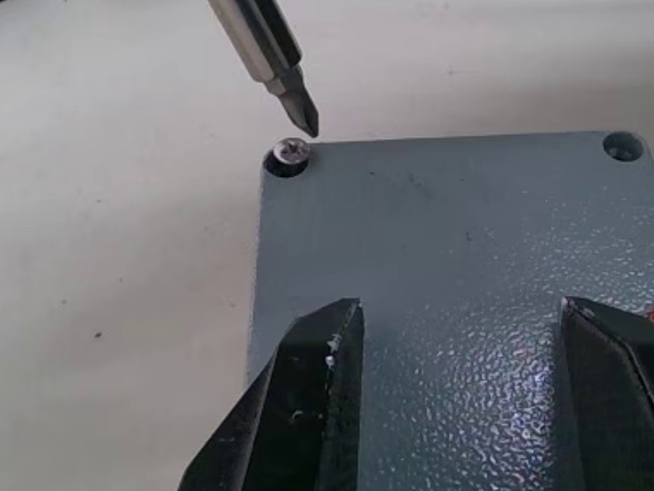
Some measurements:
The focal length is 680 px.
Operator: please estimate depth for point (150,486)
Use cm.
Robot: 14.8 cm
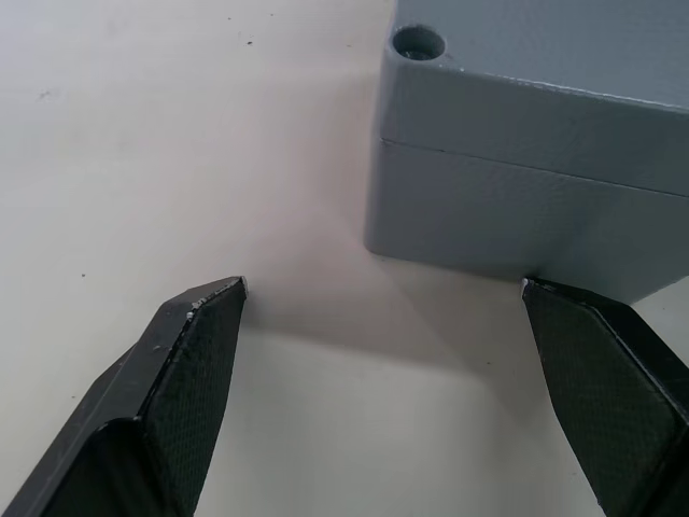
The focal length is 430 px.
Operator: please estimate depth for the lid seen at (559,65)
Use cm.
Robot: 5.9 cm
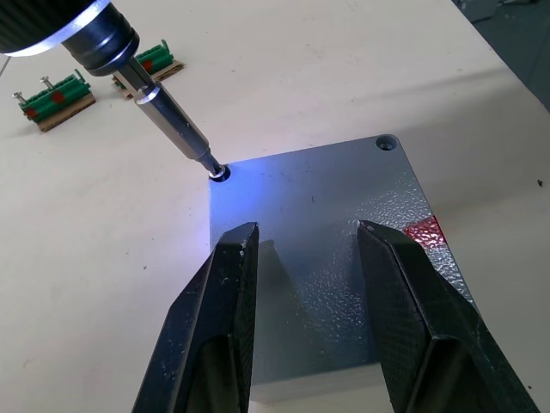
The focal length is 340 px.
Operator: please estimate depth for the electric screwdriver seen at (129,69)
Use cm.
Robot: 8.0 cm
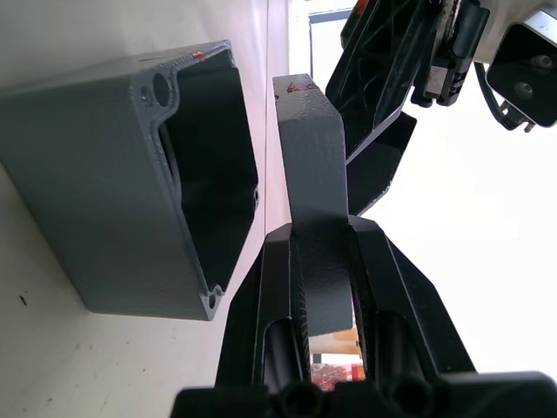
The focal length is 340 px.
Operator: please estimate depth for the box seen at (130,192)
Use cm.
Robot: 8.4 cm
